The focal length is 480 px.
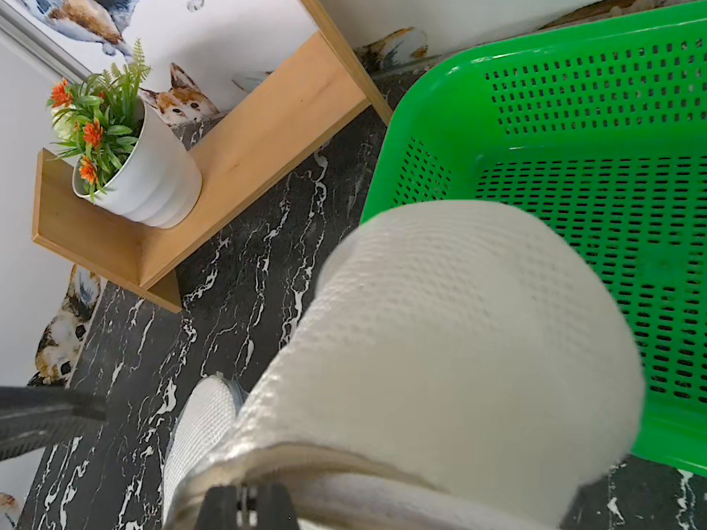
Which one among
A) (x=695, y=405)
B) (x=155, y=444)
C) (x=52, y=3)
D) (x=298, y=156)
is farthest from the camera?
(x=52, y=3)

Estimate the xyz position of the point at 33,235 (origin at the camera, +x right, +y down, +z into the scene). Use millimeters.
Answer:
(-341, -28, 455)

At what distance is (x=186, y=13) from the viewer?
60.2 cm

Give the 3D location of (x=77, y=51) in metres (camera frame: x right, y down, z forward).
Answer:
(-0.451, -0.327, 0.697)

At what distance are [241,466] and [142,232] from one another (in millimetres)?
578

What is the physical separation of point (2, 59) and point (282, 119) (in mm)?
483

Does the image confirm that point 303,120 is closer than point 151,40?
Yes

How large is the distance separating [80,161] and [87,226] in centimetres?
7.3

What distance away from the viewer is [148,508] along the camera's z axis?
53.7 centimetres

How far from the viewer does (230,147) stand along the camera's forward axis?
0.590 metres

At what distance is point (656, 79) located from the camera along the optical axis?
1.321ft

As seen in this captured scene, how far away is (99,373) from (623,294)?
64.0 centimetres

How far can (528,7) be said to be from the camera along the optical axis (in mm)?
544

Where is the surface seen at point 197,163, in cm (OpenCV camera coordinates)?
(-21.1, -12.6, 60.9)

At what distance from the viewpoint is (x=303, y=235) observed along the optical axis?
57.9 cm

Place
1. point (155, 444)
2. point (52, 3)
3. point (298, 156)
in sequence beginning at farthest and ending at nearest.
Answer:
point (52, 3) > point (155, 444) > point (298, 156)

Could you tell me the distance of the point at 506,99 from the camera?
452 mm

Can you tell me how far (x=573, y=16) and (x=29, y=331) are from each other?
82.9 centimetres

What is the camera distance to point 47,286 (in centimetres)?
71.9

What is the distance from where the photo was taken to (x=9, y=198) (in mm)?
658

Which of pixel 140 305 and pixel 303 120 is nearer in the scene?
pixel 303 120

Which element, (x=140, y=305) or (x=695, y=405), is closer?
(x=695, y=405)

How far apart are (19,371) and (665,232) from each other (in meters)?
0.818
